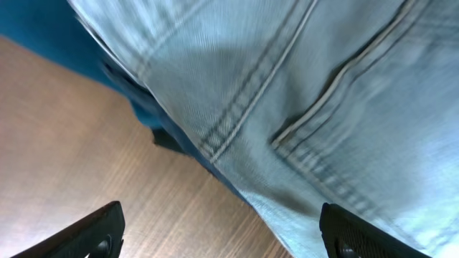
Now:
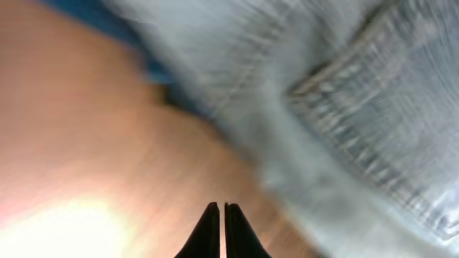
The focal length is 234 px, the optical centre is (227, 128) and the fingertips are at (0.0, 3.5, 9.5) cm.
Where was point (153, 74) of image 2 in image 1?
[150, 119]
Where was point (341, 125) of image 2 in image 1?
[319, 164]
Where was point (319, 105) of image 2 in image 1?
[298, 149]
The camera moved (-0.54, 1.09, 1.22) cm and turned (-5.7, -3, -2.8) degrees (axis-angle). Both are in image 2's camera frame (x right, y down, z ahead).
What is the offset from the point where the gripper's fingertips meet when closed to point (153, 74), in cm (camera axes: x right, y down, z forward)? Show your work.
Same point in image 1: (150, 119)
Lens distortion: small
Without the rotation = (150, 119) rotated by (5.7, 3, 2.8) degrees = (164, 92)
Disparity in y = 92 - 74 = 18 px
Pixels from centre = 92 - 128 = -36 px
Depth = (focal length · move down - pixels from centre · move ahead) / disparity = (234 · 1.09 - (-36) · 1.22) / 18 = (255.06 - (-43.92)) / 18 = 298.98 / 18 = 16.6 cm
Right of the camera = (x - centre x) · depth / focal length = (153 - 227) · 16.6 / 234 = -5.2 cm
Down from the camera = (y - centre y) · depth / focal length = (74 - 128) · 16.6 / 234 = -3.8 cm
Offset = (right, down, depth) - fingertips = (-5.2, -3.8, 16.6) - (0.0, 3.5, 9.5) = (-5.2, -7.3, 7.1) cm
Between the fingers? no
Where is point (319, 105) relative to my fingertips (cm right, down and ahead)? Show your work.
Same point in image 1: (298, 149)
Lens distortion: small
Without the rotation = (298, 149) rotated by (5.7, 3, 2.8) degrees = (311, 130)
Disparity in y = 130 - 105 = 25 px
Pixels from centre = 130 - 128 = 2 px
Depth = (focal length · move down - pixels from centre · move ahead) / disparity = (234 · 1.09 - 2 · 1.22) / 25 = (255.06 - 2.44) / 25 = 252.62 / 25 = 10.1 cm
Right of the camera = (x - centre x) · depth / focal length = (319 - 227) · 10.1 / 234 = 4.0 cm
Down from the camera = (y - centre y) · depth / focal length = (105 - 128) · 10.1 / 234 = -1.0 cm
Offset = (right, down, depth) - fingertips = (4.0, -1.0, 10.1) - (0.0, 3.5, 9.5) = (4.0, -4.5, 0.6) cm
Between the fingers? no
